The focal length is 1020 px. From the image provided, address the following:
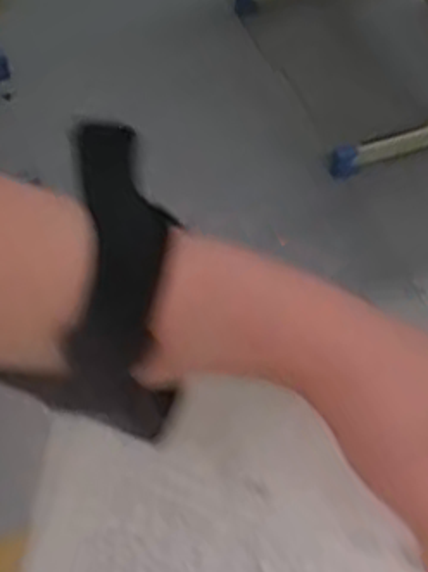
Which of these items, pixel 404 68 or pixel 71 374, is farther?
pixel 404 68

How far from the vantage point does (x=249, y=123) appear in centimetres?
223.1

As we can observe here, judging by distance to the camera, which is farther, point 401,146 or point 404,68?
point 404,68

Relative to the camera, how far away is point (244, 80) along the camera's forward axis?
2.16m

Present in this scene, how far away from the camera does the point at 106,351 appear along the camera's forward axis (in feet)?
1.12

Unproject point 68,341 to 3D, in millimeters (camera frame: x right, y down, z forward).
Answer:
(-46, 17, 331)

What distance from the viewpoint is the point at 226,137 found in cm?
223.6

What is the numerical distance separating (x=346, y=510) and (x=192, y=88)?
1.80 meters

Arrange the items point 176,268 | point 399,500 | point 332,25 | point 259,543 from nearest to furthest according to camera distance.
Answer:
point 176,268 → point 399,500 → point 259,543 → point 332,25

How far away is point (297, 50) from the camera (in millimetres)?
2159

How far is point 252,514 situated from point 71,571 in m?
0.09

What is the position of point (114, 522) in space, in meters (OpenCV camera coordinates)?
(-0.042, 0.100, 0.448)

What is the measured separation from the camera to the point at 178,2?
6.496ft

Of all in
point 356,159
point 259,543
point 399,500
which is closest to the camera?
point 399,500

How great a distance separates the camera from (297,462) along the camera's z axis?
1.342 ft

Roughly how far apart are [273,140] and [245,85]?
0.17m

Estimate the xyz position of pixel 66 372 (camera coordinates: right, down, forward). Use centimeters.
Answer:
(-4.8, 2.8, 34.1)

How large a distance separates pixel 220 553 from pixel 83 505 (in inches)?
2.89

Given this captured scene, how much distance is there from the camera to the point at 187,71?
6.881 feet

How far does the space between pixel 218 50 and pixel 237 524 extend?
1.77 metres

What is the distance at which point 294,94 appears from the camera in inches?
87.74
